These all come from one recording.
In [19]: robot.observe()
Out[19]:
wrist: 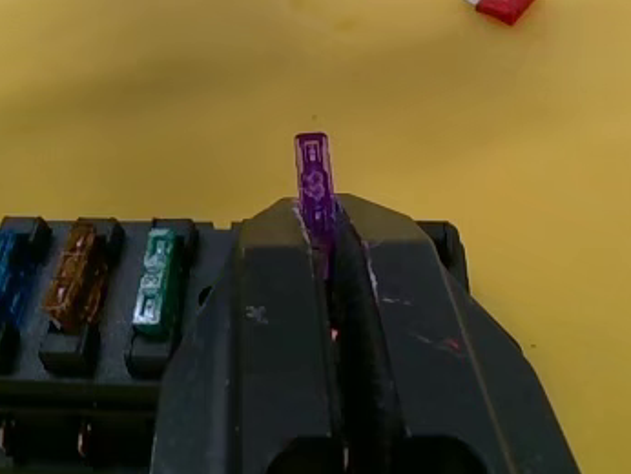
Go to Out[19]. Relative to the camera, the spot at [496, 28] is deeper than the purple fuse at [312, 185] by 4.1 in.
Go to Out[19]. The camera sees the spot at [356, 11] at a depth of 8.3 in.
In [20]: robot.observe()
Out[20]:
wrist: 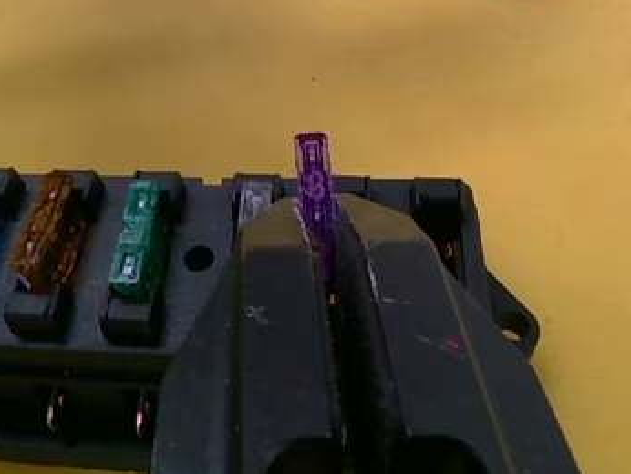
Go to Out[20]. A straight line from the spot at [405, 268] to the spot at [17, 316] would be 2.5 in long.
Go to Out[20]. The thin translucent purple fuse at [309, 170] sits 4.2 in from the camera.
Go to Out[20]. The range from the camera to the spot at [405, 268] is 2.9 in.
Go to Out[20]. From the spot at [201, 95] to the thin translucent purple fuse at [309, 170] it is 2.9 in.
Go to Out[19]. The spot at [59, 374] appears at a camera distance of 4.8 in.
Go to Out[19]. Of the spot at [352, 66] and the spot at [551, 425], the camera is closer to the spot at [551, 425].
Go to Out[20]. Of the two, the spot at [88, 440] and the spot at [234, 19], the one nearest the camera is the spot at [88, 440].
